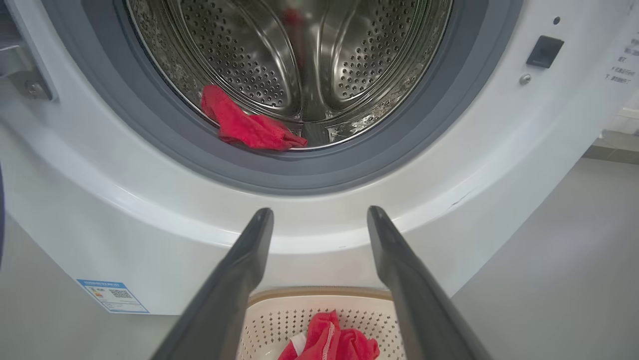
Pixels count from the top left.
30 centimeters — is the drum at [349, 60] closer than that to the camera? No
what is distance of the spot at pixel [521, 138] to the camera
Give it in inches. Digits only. 8.7
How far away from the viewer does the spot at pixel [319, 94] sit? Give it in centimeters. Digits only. 53.9
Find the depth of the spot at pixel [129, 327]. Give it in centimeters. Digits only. 40.4
